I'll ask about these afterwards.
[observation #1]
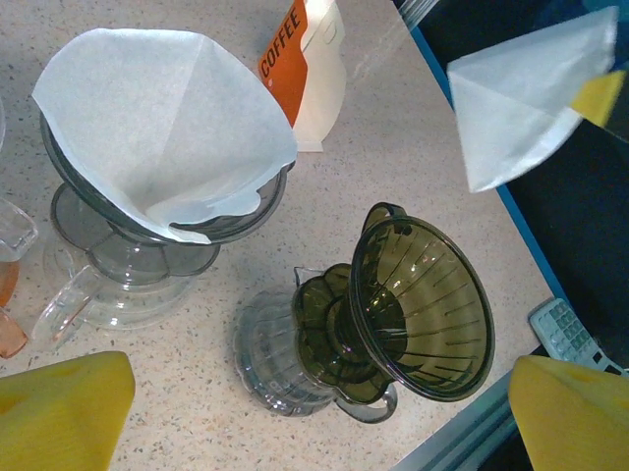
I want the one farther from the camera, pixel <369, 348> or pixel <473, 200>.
pixel <473, 200>

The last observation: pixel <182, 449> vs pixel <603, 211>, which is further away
pixel <603, 211>

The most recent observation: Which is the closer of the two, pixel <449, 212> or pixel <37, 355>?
pixel <37, 355>

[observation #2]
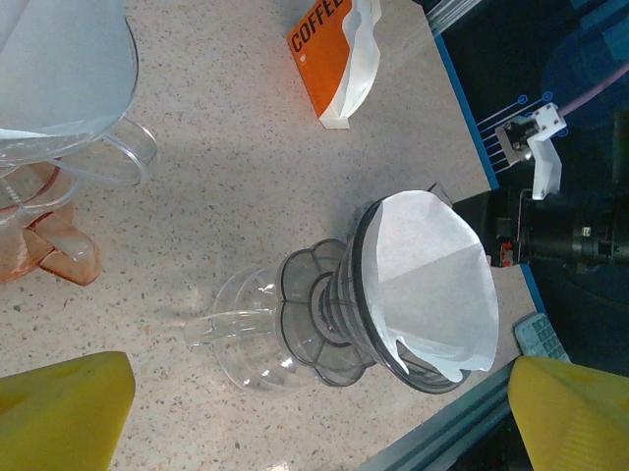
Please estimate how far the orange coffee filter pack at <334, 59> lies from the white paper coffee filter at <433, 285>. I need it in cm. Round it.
31

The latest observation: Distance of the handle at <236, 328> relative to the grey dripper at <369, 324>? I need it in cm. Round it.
18

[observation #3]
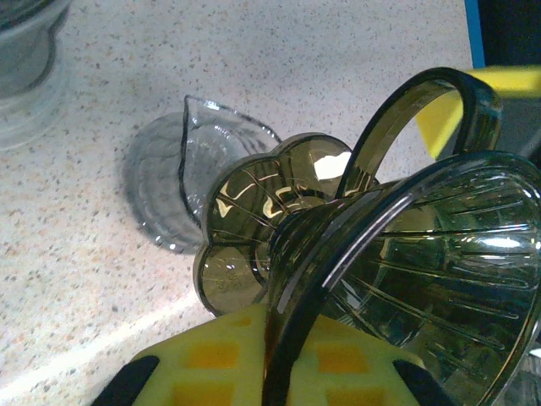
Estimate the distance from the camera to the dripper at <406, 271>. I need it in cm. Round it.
13

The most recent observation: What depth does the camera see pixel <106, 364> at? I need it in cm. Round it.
24

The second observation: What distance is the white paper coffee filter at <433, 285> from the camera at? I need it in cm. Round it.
22

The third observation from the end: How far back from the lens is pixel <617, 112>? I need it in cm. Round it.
24

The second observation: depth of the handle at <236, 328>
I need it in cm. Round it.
31

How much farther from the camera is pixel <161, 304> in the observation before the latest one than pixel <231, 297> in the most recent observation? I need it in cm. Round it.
15

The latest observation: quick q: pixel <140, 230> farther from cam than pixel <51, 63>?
yes

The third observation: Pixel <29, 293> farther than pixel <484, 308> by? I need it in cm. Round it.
10

